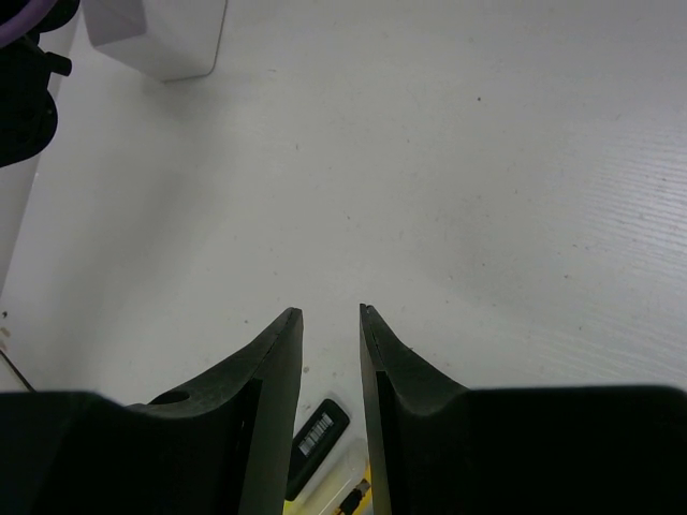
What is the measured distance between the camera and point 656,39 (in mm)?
220

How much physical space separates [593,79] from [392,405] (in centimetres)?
24.5

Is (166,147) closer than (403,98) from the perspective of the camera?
No

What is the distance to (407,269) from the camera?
0.28 metres

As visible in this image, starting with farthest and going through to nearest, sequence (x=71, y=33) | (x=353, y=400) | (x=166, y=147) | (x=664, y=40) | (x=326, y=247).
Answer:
(x=71, y=33)
(x=166, y=147)
(x=326, y=247)
(x=353, y=400)
(x=664, y=40)

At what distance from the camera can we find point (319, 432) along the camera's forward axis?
0.936 ft

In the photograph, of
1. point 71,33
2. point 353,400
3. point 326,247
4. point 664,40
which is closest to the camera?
point 664,40

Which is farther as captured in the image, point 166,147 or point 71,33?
point 71,33

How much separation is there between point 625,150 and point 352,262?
174 mm

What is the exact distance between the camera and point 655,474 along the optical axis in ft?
0.10

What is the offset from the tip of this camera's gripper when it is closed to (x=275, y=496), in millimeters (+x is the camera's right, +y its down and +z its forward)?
(-10, 33, -55)

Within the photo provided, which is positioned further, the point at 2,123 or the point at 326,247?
the point at 326,247

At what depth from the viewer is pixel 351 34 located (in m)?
0.33

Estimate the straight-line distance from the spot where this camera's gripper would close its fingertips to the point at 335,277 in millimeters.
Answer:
159

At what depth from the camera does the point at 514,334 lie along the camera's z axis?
0.24 meters

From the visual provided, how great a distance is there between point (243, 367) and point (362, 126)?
25.3cm

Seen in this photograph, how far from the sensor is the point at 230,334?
0.36 metres

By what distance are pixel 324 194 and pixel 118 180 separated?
0.29 meters

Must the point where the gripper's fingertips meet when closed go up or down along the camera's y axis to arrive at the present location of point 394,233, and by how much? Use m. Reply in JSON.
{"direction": "up", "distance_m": 0.038}

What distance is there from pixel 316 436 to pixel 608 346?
0.18m

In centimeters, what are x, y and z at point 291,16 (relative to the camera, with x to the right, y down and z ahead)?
(-4.6, -20.9, 36.0)

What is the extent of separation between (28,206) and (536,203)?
655 mm

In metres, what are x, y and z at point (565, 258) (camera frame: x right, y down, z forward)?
(0.120, -0.001, 0.231)

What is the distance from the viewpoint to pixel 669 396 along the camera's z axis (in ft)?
0.11

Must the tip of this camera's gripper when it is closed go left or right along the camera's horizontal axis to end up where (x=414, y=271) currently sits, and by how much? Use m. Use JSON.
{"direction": "right", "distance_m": 0.050}

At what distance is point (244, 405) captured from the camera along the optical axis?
0.07 metres

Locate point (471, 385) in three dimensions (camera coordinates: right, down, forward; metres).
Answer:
(0.075, 0.074, 0.250)
